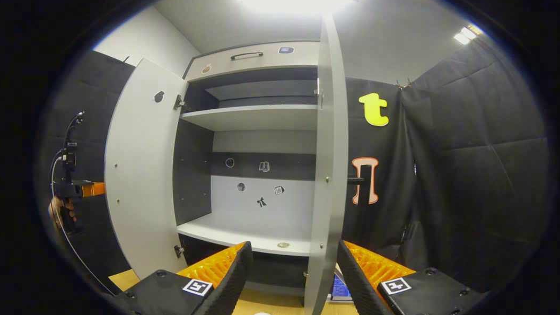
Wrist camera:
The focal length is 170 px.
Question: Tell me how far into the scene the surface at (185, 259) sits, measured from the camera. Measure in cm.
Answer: 45.8 centimetres, roughly.

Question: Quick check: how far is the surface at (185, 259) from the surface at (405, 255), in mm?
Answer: About 1148 millimetres, straight-line.

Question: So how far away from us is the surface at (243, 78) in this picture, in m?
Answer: I'd estimate 0.545 metres.

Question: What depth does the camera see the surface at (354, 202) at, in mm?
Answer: About 852 millimetres.

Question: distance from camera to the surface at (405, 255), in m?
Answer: I'd estimate 0.628 metres.

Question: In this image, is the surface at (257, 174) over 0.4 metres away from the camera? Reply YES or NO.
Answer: YES

